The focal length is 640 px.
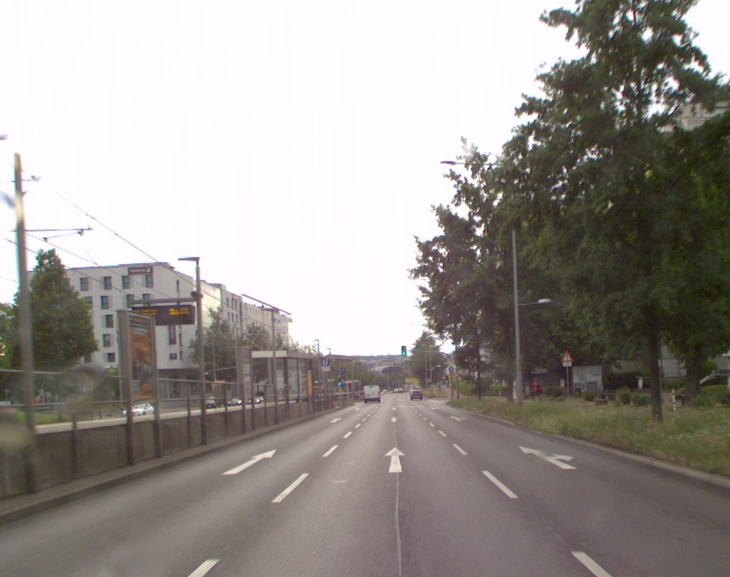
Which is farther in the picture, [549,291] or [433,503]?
[549,291]

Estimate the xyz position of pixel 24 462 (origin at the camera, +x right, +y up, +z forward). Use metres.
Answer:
(-4.83, -2.46, 9.00)

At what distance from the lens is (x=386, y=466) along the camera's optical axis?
12121 mm

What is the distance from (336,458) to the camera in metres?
13.7

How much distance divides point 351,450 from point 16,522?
918 cm

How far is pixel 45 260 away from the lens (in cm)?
5340

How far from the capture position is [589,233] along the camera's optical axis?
50.7 feet

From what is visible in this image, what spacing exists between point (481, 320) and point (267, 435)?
13.9m

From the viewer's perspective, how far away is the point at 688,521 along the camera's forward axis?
6583mm

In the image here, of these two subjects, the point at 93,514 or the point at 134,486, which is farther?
the point at 134,486

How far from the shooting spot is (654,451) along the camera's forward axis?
476 inches

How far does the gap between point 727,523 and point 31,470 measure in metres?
9.07

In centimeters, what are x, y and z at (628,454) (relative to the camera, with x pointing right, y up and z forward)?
(551, -342, 1278)

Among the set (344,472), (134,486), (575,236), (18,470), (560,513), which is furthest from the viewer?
(575,236)

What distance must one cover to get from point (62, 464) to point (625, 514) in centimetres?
827

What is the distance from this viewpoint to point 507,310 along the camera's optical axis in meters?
36.2

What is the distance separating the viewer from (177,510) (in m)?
8.01

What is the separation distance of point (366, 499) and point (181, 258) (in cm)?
1122

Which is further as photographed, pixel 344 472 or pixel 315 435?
pixel 315 435

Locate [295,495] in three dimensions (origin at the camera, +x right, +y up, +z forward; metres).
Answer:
(-0.99, -2.95, 8.93)

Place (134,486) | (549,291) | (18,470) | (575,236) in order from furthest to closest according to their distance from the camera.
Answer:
(549,291), (575,236), (134,486), (18,470)

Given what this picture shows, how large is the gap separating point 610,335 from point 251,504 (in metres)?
9.95

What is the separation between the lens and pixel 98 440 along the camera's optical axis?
11.3 meters
